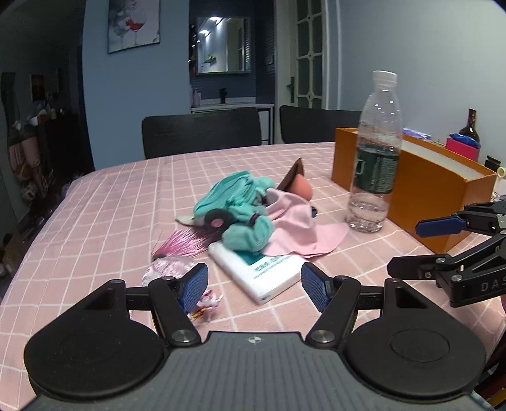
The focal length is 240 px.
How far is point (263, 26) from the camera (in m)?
1.94
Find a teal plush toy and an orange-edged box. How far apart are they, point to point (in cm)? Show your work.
Teal plush toy: pixel (232, 207), depth ≈ 26.0 cm
Orange-edged box: pixel (436, 181), depth ≈ 24.4 cm
Difference across the image ≈ 26.6 cm
Depth difference = 26.0 − 24.4 = 1.6 cm
Straight-line distance = √(difference across the image² + depth difference²) = √(26.6² + 1.6²) = 26.6 cm
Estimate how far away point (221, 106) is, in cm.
204.0
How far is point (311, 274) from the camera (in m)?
0.12
